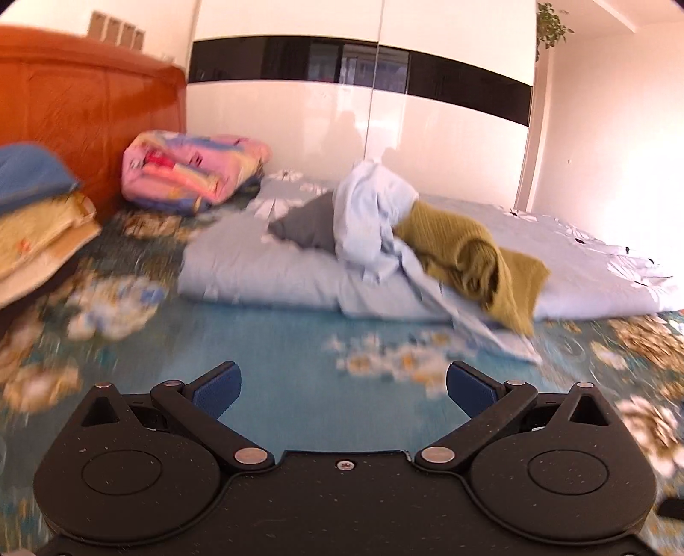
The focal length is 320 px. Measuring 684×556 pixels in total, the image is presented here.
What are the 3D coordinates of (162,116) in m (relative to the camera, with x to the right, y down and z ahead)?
(-0.801, -0.729, 1.066)

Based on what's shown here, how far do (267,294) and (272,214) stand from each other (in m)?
0.320

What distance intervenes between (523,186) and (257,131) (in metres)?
3.127

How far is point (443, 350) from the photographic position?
0.437m

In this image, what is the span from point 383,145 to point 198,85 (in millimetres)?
1170

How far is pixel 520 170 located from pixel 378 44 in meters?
1.206

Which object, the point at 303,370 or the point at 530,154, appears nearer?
the point at 303,370

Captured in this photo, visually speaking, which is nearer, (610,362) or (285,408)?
(285,408)

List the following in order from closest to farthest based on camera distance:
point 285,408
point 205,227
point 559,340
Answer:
1. point 285,408
2. point 559,340
3. point 205,227

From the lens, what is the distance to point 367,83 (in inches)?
61.03

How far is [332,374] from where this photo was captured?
37.8 centimetres

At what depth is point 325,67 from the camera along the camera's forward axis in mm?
1494

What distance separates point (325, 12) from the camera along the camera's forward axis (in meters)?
1.329

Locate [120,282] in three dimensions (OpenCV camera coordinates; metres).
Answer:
(-0.433, -0.005, 0.498)

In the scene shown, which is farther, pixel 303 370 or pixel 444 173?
pixel 444 173

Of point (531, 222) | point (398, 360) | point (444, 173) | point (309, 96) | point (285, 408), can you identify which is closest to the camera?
point (285, 408)

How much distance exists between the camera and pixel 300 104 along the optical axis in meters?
1.579

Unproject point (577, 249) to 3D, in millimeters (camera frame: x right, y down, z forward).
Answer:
(744, -115, 831)

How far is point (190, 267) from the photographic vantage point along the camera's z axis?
0.448 metres

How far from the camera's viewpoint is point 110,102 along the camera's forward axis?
69.0 cm

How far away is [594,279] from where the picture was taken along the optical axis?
628mm

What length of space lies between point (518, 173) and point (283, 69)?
1611mm

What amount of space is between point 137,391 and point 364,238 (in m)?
0.367
